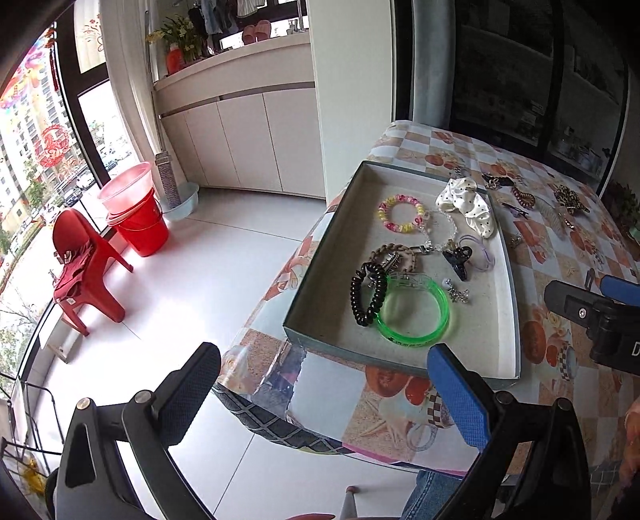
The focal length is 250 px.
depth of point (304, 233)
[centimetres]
114.9 centimetres.
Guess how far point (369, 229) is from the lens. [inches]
I'd estimate 11.7 inches.
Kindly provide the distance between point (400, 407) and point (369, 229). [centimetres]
~20.5 centimetres
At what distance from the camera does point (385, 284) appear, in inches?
8.5 inches.
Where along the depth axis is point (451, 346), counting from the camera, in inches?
About 7.9 inches.
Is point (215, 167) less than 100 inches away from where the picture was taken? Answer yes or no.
yes
